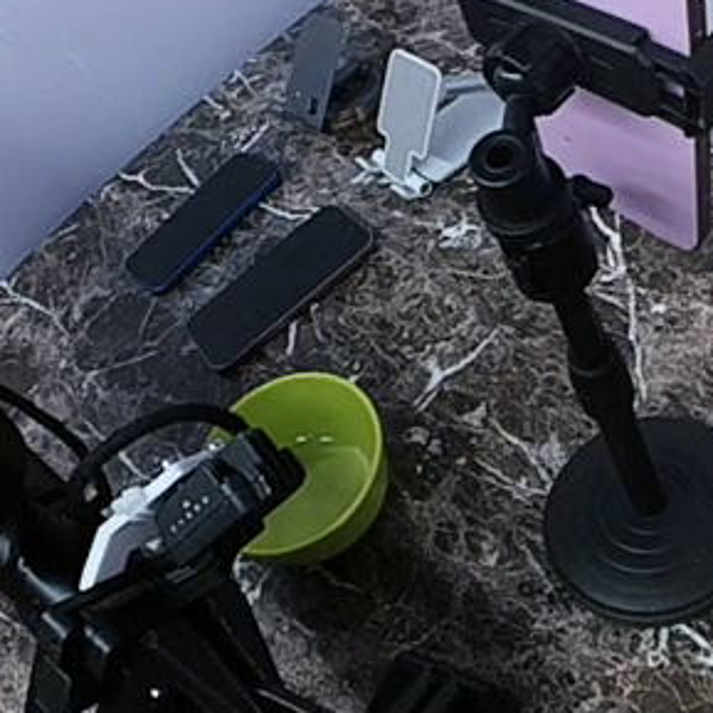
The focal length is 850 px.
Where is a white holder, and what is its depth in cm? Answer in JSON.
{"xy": [420, 136], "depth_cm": 59.5}
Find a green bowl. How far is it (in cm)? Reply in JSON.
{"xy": [317, 418], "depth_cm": 48.5}
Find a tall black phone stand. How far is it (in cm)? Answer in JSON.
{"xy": [657, 504], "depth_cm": 38.8}
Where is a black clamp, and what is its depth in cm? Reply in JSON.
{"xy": [650, 80], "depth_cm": 21.1}
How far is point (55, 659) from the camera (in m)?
0.27
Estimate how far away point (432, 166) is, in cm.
61.6
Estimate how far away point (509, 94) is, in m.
0.23
